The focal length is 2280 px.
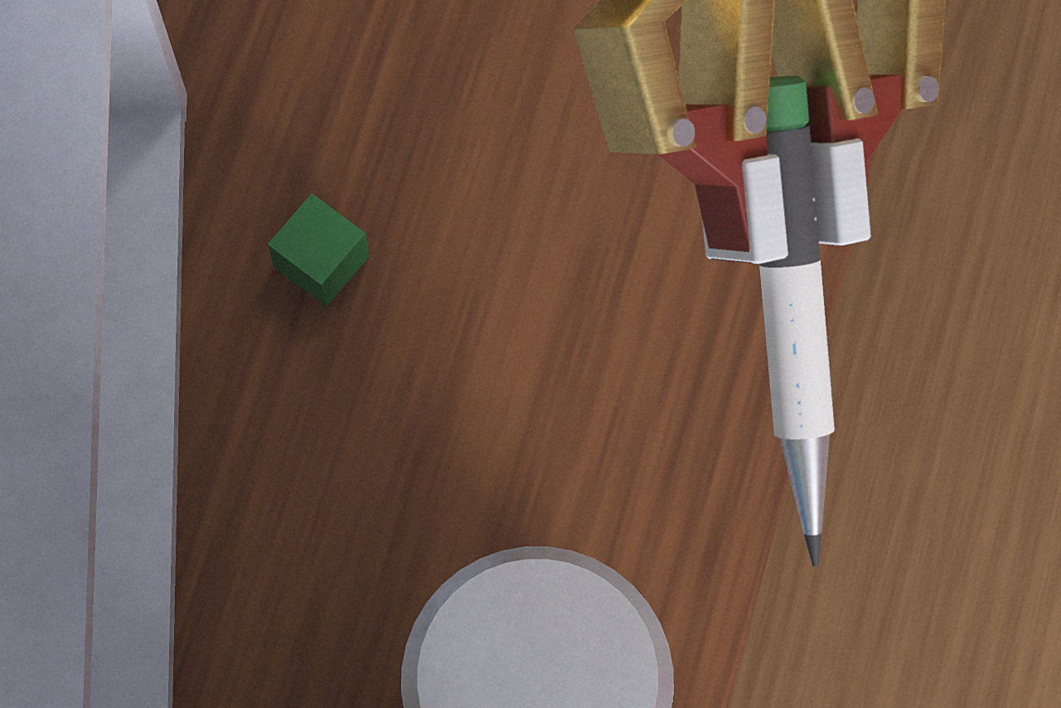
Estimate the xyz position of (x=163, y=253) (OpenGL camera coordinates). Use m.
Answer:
(-0.112, 0.031, -0.697)

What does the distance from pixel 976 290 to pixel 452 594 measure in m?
1.04

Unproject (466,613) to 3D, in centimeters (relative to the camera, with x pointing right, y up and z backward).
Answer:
(-1.6, -6.3, -55.2)

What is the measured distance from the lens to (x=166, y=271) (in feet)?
2.28

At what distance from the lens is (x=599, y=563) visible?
0.56 metres

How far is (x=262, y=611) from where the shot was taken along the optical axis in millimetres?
675

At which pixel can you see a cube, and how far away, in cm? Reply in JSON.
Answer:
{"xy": [318, 249], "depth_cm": 68.6}

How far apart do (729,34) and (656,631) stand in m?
0.21

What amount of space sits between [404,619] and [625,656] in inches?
5.47

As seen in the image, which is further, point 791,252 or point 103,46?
point 103,46

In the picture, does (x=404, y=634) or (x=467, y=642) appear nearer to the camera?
(x=467, y=642)

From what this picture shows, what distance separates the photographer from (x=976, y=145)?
1570 mm

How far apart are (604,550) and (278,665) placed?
102mm

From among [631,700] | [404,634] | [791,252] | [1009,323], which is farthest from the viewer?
[1009,323]

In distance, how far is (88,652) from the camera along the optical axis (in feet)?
1.74

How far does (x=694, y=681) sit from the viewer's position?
670mm

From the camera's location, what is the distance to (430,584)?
2.224 ft

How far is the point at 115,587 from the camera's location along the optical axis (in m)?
0.67
